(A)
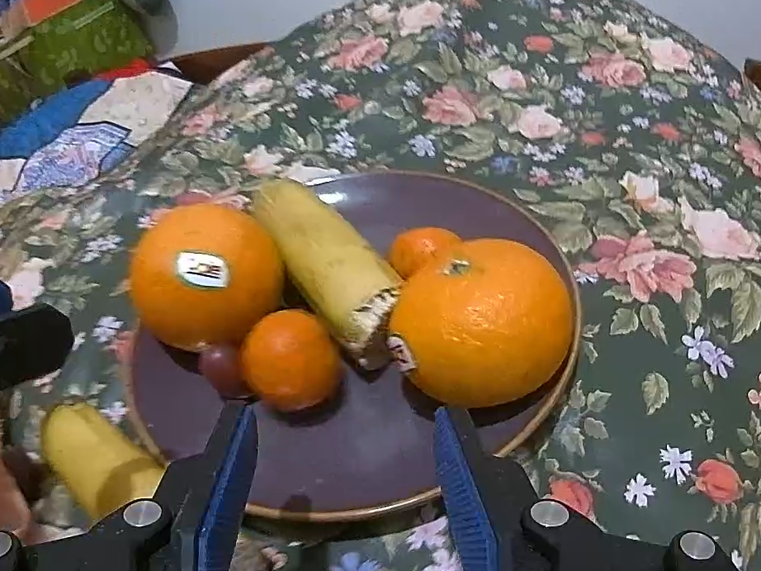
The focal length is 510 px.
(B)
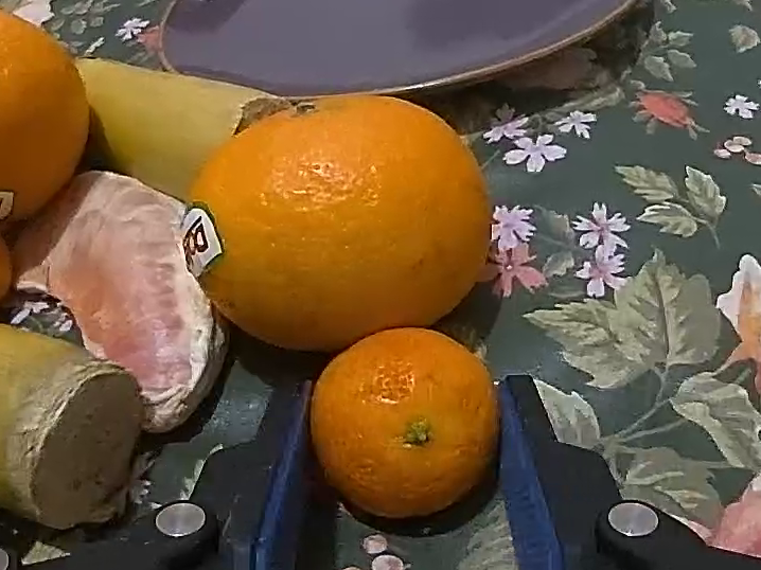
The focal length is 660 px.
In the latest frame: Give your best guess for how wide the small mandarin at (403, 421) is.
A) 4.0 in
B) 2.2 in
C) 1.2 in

C

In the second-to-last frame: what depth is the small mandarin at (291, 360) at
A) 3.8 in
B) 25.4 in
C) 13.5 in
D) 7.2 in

D

